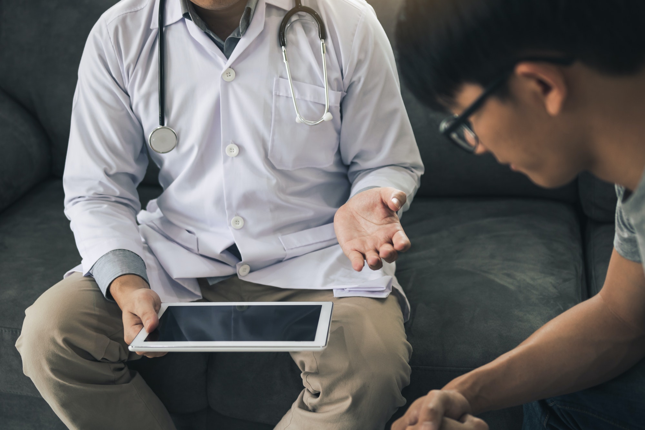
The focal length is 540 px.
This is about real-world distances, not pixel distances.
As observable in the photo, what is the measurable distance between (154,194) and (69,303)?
2.42 ft

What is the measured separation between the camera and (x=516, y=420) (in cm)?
108

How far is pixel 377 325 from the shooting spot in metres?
1.03

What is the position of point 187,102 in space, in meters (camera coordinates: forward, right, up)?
(1.16, -0.29, 0.24)

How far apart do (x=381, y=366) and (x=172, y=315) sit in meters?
0.40

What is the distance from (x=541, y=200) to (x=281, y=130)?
0.90m

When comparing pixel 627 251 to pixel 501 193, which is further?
pixel 501 193

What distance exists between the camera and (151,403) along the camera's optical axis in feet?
3.66

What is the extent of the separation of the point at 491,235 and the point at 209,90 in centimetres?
83

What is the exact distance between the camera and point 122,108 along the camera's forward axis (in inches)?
47.0

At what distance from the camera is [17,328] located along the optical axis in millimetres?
1168

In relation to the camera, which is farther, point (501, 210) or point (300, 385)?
point (501, 210)

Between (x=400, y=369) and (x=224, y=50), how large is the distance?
0.74 meters

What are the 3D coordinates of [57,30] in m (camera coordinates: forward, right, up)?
(1.70, -0.84, 0.58)

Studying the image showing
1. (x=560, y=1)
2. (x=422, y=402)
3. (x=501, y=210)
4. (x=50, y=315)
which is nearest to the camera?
(x=560, y=1)

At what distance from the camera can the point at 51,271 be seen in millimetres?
1345

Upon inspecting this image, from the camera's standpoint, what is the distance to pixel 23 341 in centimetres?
104

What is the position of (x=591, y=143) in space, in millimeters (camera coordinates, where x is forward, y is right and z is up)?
(599, 300, 79)

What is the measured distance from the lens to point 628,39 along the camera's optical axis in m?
0.51

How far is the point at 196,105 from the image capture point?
3.81 ft

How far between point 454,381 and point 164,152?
76cm

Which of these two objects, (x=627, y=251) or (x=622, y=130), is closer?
(x=622, y=130)

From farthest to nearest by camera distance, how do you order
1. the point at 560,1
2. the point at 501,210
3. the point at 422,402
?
the point at 501,210 > the point at 422,402 > the point at 560,1
